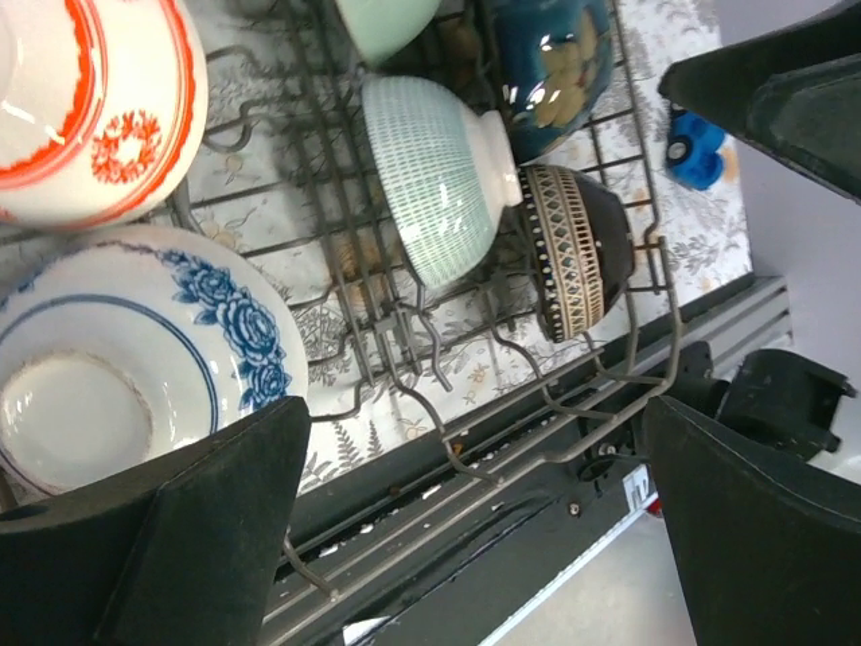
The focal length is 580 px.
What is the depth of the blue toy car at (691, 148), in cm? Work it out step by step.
True span ≈ 4.9 cm
Opposite edges: (667, 147), (717, 151)
Apparent span = √((717 − 667)² + (151 − 147)²) = 50 px
Distance = focal length × true span ÷ apparent span = 580 × 4.9 ÷ 50 = 56.8 cm
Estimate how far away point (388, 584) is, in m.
0.349
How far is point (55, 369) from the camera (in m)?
0.175
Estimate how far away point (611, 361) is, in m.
0.493
